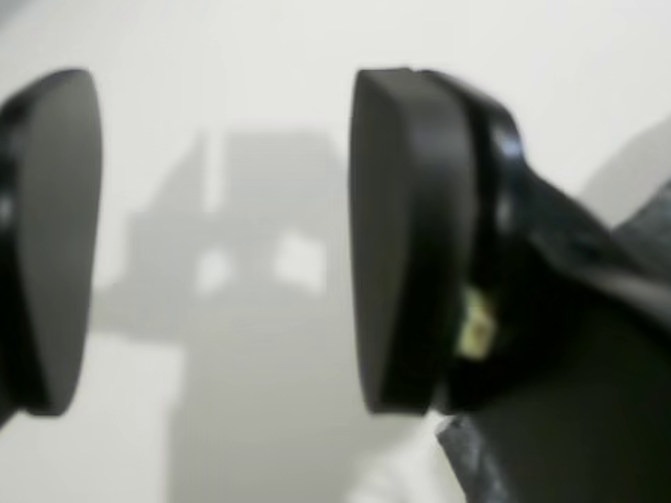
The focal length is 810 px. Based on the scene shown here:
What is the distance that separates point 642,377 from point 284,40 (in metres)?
0.318

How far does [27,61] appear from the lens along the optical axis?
404 millimetres

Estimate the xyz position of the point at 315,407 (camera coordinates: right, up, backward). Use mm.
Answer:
(-10, -65, -347)

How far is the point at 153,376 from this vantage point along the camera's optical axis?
1.211 feet

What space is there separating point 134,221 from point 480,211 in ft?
1.028

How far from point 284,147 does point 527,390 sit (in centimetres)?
28.1

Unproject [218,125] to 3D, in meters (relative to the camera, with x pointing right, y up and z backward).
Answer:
(-0.055, 0.059, -0.371)

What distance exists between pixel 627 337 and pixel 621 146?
268 mm

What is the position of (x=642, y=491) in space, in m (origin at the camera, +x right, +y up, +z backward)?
(0.025, -0.020, -0.072)

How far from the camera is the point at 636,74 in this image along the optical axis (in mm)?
323

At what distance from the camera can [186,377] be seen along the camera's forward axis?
1.194 feet

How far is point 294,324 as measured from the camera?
35.2cm

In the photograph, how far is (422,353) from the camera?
9.3cm

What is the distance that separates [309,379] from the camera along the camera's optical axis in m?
0.349

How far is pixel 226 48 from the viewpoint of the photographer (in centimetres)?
37.4

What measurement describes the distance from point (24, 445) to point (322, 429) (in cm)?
15.2

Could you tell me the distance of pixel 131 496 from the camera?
0.367 m

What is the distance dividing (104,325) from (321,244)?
11.4 cm
